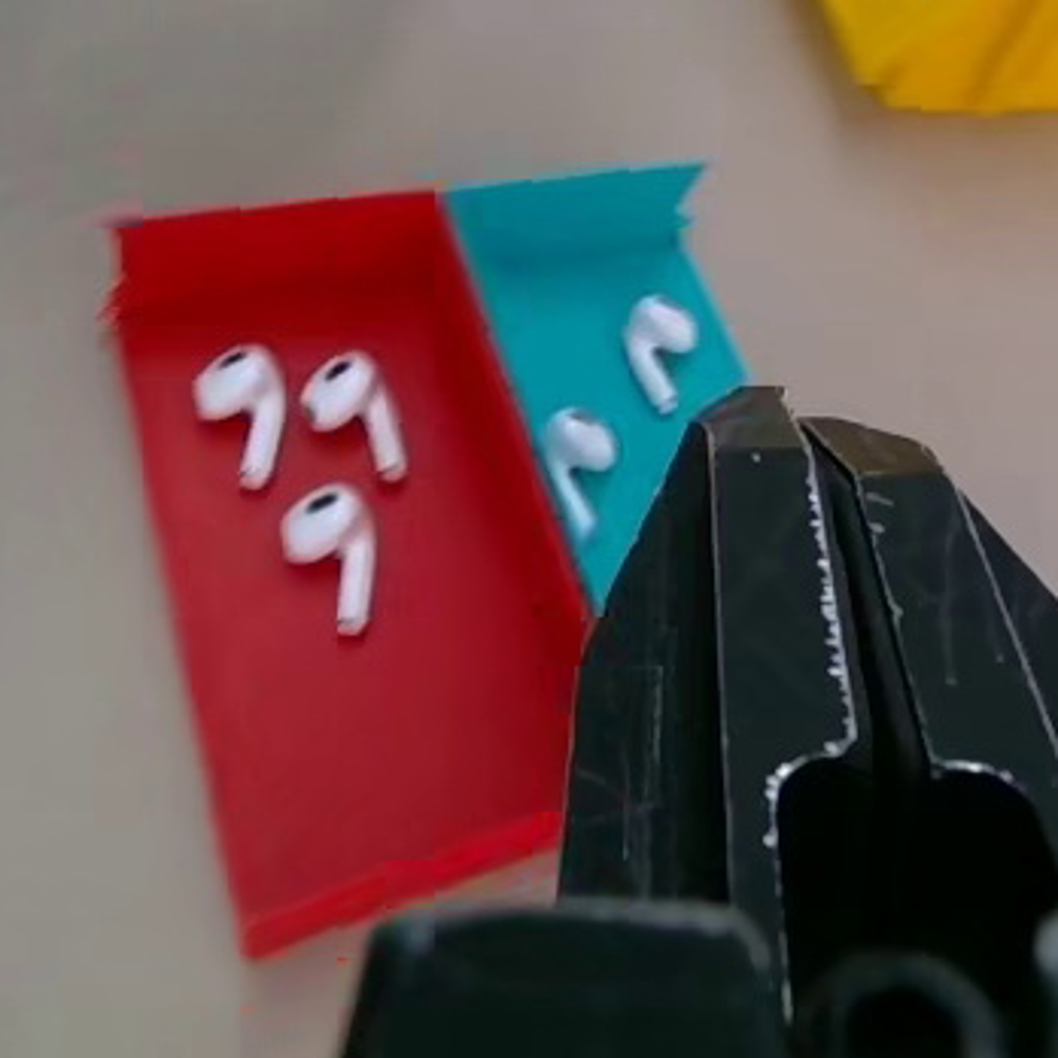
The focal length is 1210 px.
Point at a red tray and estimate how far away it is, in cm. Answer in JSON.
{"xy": [384, 767], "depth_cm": 23.8}
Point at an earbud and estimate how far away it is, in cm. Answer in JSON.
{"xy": [244, 381], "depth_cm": 26.7}
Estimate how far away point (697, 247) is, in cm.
34.5
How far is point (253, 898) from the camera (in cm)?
21.8
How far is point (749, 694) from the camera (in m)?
0.060
